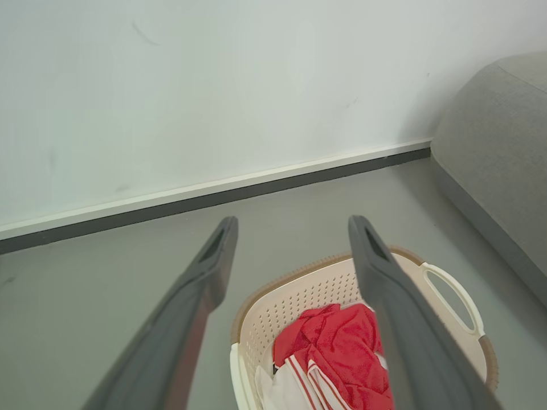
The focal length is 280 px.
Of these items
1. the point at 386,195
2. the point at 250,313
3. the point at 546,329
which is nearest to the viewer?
the point at 250,313

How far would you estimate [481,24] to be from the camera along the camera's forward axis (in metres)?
0.545

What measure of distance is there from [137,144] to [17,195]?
22.8 cm

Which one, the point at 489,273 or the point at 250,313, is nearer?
the point at 250,313

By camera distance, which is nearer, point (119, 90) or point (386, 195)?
point (119, 90)

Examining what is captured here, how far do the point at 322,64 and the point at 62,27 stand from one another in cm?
39.2

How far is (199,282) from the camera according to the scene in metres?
0.083

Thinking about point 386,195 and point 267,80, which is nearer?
point 267,80

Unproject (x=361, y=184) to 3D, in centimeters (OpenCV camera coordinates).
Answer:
(22.6, -5.3, 69.8)

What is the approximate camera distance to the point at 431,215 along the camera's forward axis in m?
0.631

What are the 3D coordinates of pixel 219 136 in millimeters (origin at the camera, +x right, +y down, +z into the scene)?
(-103, -130, 543)

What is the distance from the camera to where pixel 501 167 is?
462mm

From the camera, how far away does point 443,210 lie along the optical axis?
0.637 meters

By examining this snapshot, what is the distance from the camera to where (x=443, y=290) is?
49.8 cm

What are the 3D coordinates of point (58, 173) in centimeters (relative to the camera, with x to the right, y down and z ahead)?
(-37.4, -5.4, 49.4)

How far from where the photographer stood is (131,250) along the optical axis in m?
0.566

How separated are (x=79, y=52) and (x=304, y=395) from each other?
0.578 metres

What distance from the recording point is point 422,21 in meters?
0.508

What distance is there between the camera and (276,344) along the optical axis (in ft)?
1.406

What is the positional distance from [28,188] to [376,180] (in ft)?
2.395

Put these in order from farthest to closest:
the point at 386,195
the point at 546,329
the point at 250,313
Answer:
the point at 386,195, the point at 546,329, the point at 250,313

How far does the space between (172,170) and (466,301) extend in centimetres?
53.8

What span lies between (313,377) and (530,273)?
16.91 inches
